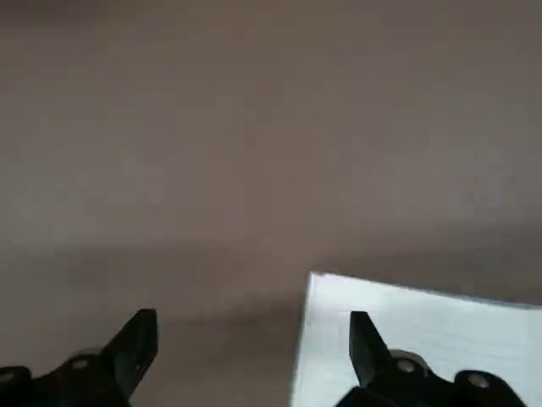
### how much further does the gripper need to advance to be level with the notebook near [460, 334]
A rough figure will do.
5 centimetres

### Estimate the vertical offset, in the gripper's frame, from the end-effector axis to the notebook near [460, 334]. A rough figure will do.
down by 4 centimetres

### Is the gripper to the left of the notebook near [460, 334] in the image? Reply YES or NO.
YES

